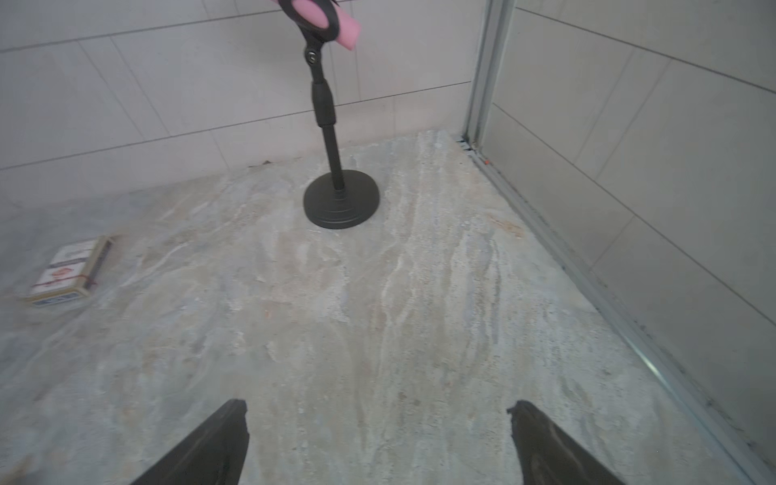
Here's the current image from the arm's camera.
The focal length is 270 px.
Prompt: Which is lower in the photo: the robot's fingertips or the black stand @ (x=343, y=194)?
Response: the robot's fingertips

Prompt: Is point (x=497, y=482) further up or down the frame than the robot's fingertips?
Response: down

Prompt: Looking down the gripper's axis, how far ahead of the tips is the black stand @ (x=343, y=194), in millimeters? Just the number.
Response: 344

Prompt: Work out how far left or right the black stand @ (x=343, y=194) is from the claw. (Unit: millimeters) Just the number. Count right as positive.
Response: -53

